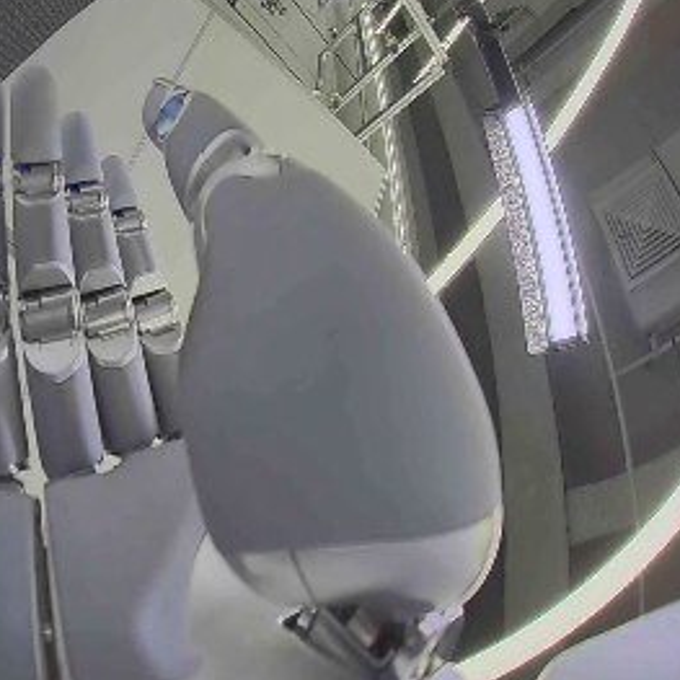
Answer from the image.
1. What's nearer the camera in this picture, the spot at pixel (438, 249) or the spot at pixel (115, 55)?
spot at pixel (115, 55)
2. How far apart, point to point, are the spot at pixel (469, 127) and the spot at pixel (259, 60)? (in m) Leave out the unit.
2.07
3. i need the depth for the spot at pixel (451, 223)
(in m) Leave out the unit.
2.66
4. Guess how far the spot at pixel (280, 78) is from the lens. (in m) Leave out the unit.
1.15
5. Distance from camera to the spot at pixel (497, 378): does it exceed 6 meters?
no
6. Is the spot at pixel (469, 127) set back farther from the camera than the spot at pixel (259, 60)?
yes
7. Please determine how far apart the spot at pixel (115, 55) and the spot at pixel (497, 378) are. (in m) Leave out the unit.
2.59
